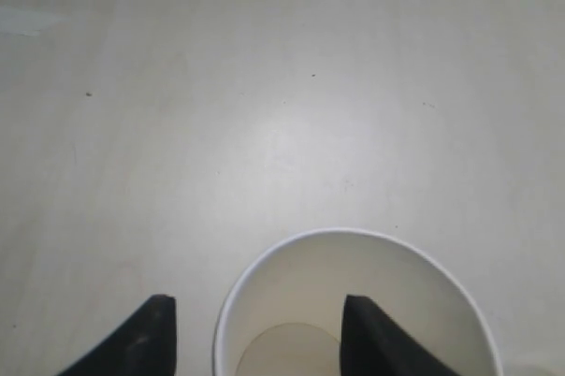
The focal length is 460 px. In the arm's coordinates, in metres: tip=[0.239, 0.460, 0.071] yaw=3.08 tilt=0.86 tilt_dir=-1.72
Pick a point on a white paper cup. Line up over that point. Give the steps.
White paper cup: at (289, 374)
Spot straight below the gripper: (238, 373)
Error right in the picture ≈ 0.021 m
Error up in the picture ≈ 0.000 m
Picture right, in the arm's axes = (cos(yaw), sin(yaw)) = (cos(3.08), sin(3.08)) = (-0.998, 0.062)
Picture up, in the arm's axes = (-sin(yaw), cos(yaw)) = (-0.062, -0.998)
Move = error right * picture right + error up * picture up = 0.021 * (-0.998, 0.062) + 0.000 * (-0.062, -0.998) = (-0.021, 0.001) m
Goal = tip + move = (0.239, 0.460) + (-0.021, 0.001) = (0.218, 0.461) m
Distance to move = sqrt((-0.021)^2 + 0.001^2) = 0.021 m
Lined up before moving (within 0.02 m)? 0.021 >= 0.02, so no
